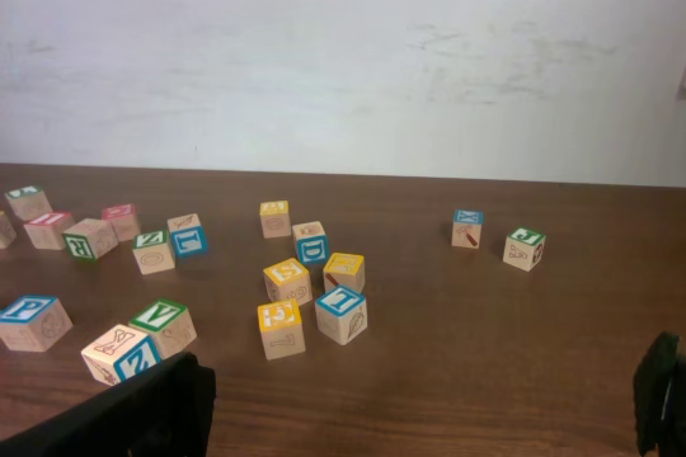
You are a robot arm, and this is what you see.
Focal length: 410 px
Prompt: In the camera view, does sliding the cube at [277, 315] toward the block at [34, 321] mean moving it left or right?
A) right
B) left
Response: B

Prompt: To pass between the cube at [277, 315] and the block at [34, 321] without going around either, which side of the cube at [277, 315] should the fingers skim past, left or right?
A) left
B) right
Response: A

